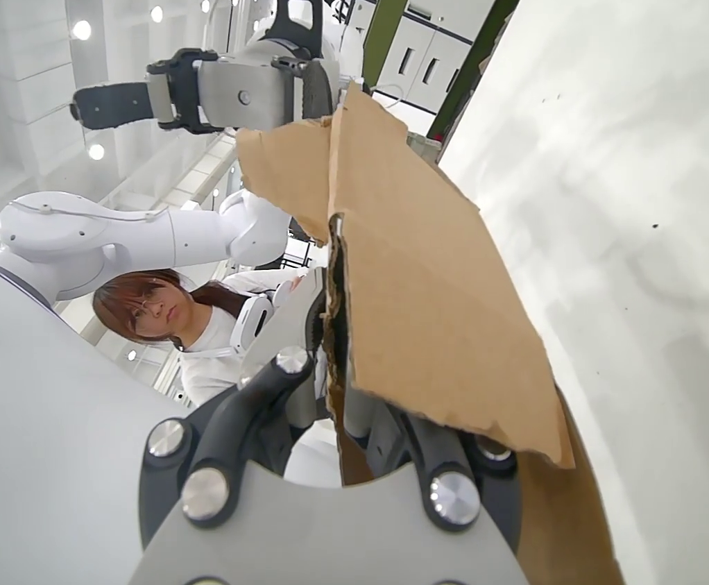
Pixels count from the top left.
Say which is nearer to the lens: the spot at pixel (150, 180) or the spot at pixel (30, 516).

the spot at pixel (30, 516)

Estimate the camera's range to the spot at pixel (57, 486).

roughly 9.9 inches

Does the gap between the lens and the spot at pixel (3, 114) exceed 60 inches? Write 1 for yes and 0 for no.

1

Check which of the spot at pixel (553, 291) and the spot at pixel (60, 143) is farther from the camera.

the spot at pixel (60, 143)

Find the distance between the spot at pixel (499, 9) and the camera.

roughly 31.6 inches

